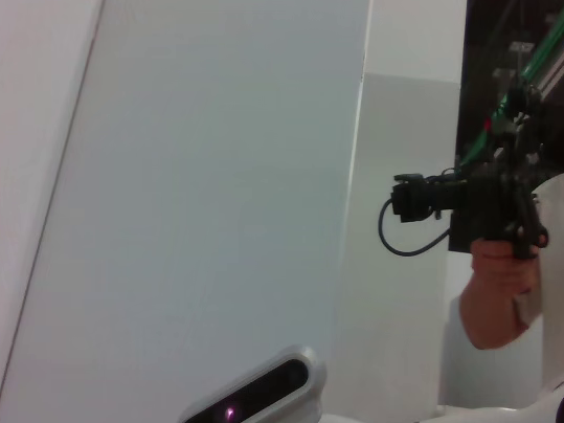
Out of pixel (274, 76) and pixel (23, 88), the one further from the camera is pixel (274, 76).
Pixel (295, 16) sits 865 mm from the camera.
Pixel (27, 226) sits 779 mm from the camera.
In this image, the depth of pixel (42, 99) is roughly 762 mm.
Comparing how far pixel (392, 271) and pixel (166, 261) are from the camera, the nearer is pixel (166, 261).
